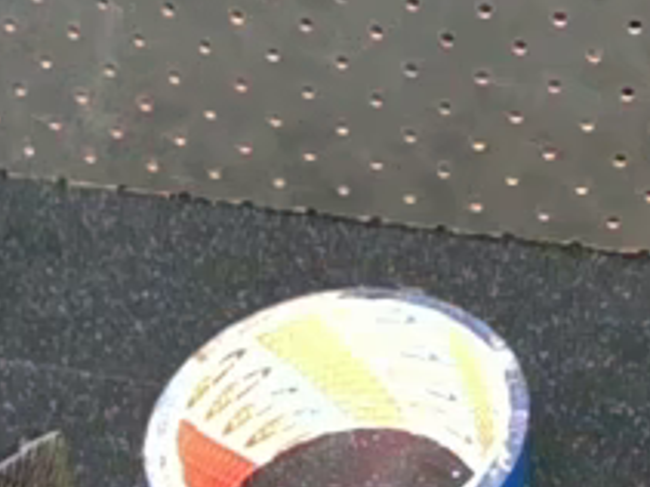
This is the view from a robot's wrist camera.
[request] Give me the range from the camera to point (525, 20). In cm, please. Answer in JSON.
[reply] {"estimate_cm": 33.6}
[request] Depth estimate for point (448, 149), please. In cm, please. Answer in JSON.
[reply] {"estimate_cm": 37.3}
[request] For the log: distance between point (13, 457) and point (211, 423) in cm? Answer in JSON.
[reply] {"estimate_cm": 18.4}
[request] I need to know: is point (608, 16) nearer the camera than point (315, 214) is? Answer in JSON.
[reply] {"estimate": true}
[request] Camera-to-point (211, 423) range in cm? Answer in JSON.
[reply] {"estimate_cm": 27.9}
